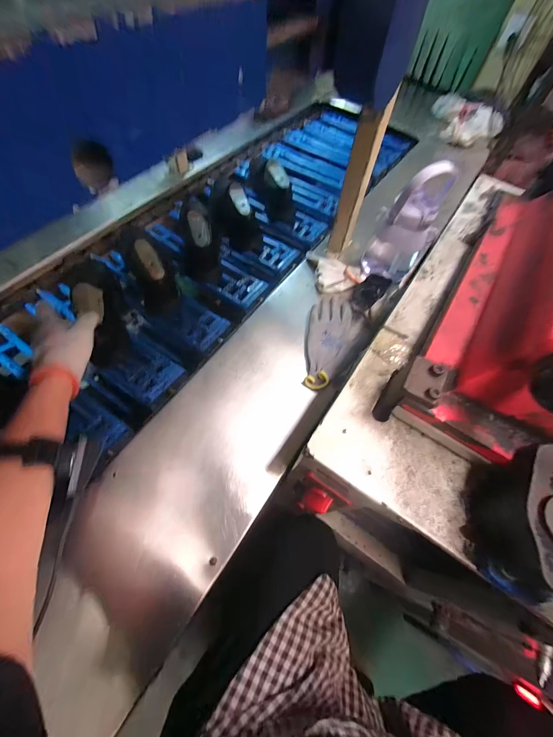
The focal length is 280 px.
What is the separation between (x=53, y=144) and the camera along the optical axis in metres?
0.164

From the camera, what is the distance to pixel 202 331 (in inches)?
22.85

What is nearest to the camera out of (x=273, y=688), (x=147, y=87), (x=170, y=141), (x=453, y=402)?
(x=147, y=87)

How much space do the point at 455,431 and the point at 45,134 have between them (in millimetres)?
384

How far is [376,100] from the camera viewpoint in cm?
44.3

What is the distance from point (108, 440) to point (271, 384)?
0.293m

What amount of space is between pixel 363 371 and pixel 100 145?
0.320m

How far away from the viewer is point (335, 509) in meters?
0.609

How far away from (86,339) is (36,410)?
0.125 m

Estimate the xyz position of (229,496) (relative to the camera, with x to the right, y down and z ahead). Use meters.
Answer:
(-0.071, 0.191, 0.419)

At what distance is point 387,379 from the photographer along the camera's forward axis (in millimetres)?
349

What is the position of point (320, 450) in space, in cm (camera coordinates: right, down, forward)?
(4.7, 8.8, 30.1)

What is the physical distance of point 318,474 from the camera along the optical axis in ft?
1.106

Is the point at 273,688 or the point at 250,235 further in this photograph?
the point at 250,235

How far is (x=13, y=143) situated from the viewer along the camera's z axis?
0.149m

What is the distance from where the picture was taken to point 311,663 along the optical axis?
422 mm

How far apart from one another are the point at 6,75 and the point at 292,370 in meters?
0.440

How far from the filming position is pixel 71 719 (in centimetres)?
29.2

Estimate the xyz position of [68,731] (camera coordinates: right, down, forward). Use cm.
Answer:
(-21.3, 37.2, 28.7)

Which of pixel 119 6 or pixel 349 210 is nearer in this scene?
pixel 119 6

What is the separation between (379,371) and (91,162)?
0.335 m

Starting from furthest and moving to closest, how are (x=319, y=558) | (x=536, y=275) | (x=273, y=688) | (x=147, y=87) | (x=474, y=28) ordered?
(x=474, y=28)
(x=319, y=558)
(x=273, y=688)
(x=536, y=275)
(x=147, y=87)

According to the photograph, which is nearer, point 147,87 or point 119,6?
point 119,6
